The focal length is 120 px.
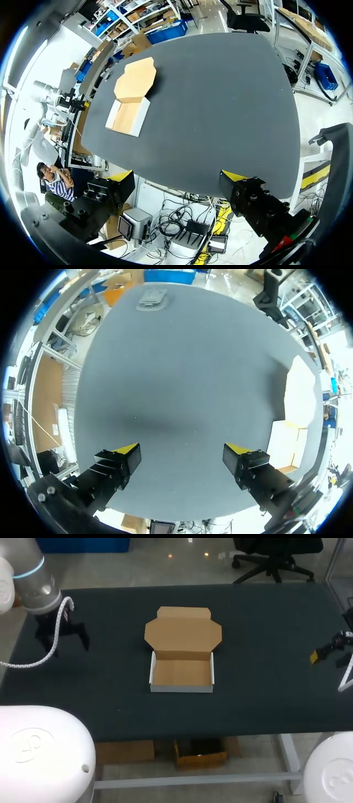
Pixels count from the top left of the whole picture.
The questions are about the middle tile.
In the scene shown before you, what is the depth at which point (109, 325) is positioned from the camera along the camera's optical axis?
0.657ft

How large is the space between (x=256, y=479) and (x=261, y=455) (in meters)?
0.022

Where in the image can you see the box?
(292, 419)

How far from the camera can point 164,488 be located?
7.68 inches

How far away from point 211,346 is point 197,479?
285mm

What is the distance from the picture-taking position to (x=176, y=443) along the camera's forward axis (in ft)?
0.669

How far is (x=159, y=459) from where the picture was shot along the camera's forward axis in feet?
0.651

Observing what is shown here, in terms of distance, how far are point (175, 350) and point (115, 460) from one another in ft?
0.694

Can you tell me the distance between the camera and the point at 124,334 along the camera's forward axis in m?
0.204

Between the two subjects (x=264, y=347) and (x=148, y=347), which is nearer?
(x=148, y=347)

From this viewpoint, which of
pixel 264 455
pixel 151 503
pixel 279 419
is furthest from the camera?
pixel 279 419

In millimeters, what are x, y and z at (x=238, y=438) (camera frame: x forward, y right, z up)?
(218, 121, -69)

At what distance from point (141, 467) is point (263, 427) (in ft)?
0.942

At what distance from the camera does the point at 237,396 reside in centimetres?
22.3

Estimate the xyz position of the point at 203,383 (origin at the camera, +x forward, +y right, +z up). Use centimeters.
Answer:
(21.6, 4.1, 4.3)

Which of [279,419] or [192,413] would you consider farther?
[279,419]

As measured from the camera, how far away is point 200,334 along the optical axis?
0.223 metres

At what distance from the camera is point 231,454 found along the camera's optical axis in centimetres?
8.9
